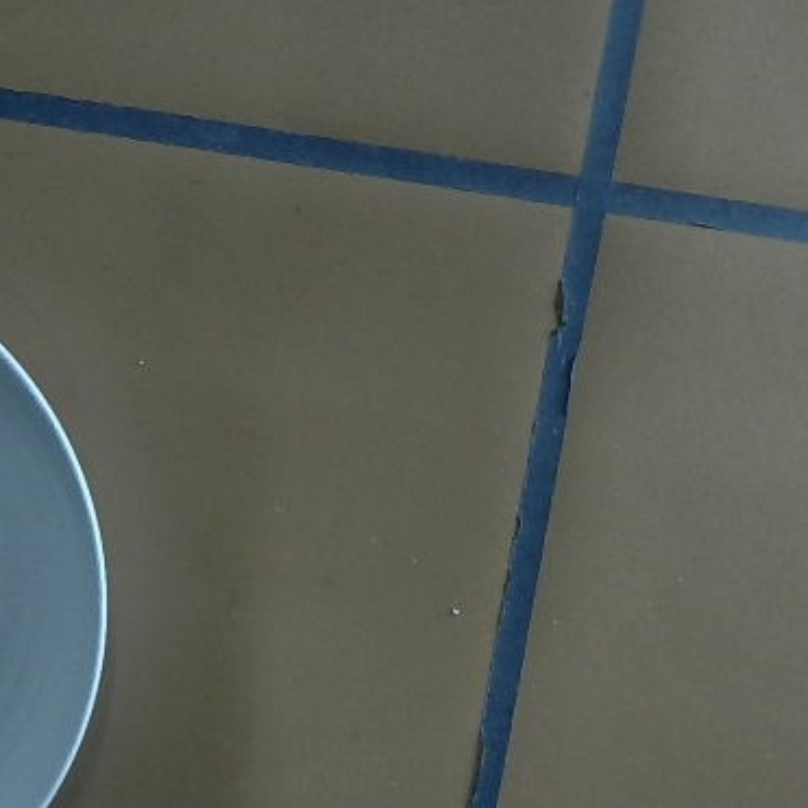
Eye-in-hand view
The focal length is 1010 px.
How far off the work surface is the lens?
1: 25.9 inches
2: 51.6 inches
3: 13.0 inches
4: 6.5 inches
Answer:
3
